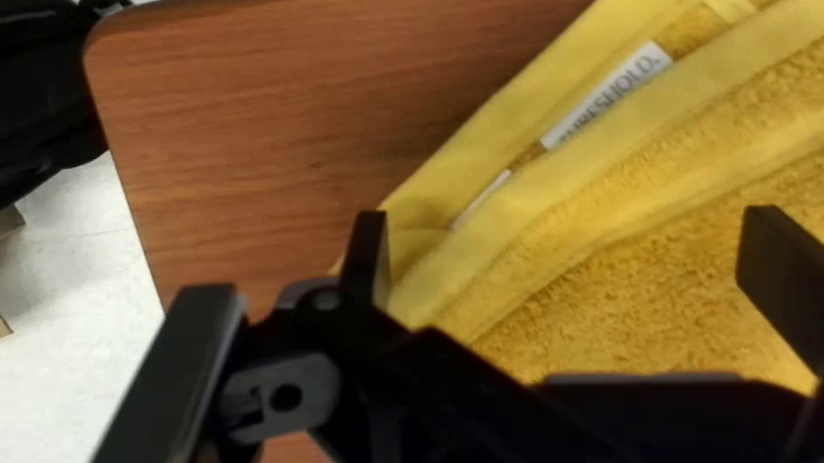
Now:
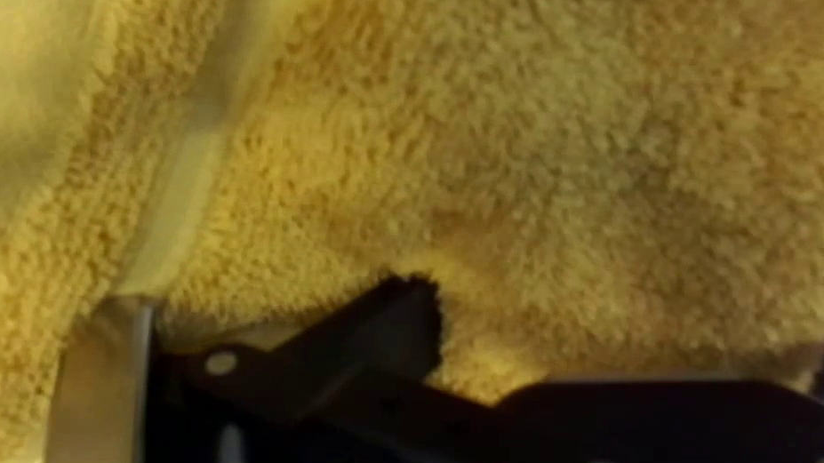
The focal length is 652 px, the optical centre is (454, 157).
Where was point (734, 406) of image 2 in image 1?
on the gripper
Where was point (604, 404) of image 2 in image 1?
on the gripper
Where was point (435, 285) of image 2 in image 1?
out of view
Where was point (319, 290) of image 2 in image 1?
out of view
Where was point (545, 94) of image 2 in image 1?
out of view
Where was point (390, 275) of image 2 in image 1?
out of view
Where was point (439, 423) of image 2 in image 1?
on the gripper
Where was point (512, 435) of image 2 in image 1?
on the gripper
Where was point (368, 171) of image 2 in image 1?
out of view
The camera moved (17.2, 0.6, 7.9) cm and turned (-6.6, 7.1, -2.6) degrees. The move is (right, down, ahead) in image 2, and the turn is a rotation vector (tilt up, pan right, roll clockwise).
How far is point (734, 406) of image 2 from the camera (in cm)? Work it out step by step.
Match in image 1: it moves with the camera, so can't triangulate
Depth ≈ 8.7 cm
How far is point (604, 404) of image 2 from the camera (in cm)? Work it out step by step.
Match in image 1: it moves with the camera, so can't triangulate
Depth ≈ 8.8 cm
